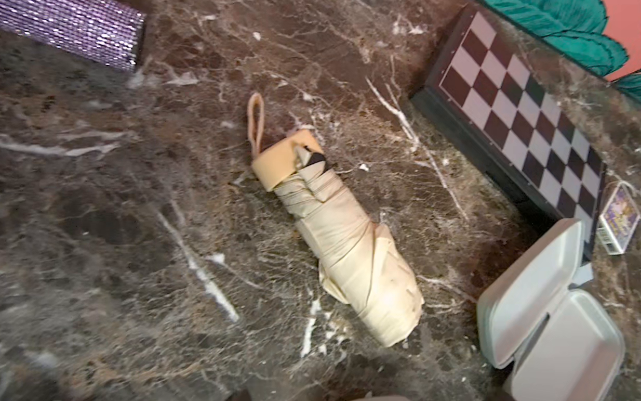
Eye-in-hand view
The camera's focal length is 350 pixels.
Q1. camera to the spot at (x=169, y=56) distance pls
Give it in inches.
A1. 10.5 inches

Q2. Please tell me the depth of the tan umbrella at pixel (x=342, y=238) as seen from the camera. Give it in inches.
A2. 9.5 inches

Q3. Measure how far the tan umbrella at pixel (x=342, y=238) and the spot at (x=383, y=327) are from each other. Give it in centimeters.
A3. 6.8 centimeters

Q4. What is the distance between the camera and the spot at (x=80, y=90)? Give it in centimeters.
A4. 24.1 centimeters

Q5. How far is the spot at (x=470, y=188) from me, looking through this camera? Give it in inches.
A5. 14.0 inches

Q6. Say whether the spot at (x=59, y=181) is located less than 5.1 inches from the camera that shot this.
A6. no

